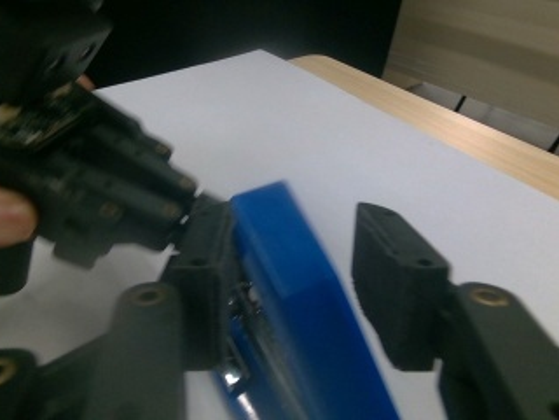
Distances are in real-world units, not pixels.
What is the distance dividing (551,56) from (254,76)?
110.9 cm

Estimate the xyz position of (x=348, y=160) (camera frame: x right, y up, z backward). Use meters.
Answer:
(0.056, 0.041, -0.315)

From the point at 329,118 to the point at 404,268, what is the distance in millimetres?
317

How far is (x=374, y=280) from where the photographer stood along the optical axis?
82 mm

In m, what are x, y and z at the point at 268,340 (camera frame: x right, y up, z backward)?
(-0.005, -0.054, -0.157)

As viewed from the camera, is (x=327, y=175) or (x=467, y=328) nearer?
(x=467, y=328)

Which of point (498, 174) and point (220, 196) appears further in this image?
point (498, 174)

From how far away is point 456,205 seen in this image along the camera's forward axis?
0.891ft

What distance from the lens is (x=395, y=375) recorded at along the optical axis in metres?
0.179

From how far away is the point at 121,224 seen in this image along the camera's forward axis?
0.129 m

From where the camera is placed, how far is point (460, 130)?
0.393 metres

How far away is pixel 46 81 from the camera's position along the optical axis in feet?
0.436

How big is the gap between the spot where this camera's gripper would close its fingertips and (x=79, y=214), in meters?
0.068

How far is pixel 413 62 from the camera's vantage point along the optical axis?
4.731ft

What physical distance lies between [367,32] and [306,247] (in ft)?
3.850

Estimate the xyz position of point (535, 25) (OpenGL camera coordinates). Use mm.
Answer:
(739, 534, -1132)

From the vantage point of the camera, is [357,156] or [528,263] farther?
[357,156]

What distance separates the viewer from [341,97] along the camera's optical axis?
0.403m

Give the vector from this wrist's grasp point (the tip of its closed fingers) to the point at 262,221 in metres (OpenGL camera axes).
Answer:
(-0.008, 0.003, -0.008)

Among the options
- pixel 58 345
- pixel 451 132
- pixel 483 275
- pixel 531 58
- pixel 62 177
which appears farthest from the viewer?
pixel 531 58

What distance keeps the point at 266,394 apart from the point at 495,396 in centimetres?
12.0

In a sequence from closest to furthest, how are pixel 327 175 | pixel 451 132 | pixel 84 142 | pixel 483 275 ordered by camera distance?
1. pixel 84 142
2. pixel 483 275
3. pixel 327 175
4. pixel 451 132

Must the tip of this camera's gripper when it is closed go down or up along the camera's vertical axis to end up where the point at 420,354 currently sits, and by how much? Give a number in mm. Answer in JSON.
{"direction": "down", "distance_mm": 21}

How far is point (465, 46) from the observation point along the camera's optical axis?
50.72 inches

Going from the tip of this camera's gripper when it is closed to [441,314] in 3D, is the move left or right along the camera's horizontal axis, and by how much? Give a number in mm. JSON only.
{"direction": "right", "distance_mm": 25}

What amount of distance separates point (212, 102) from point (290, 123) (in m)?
0.093

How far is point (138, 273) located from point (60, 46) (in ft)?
0.439
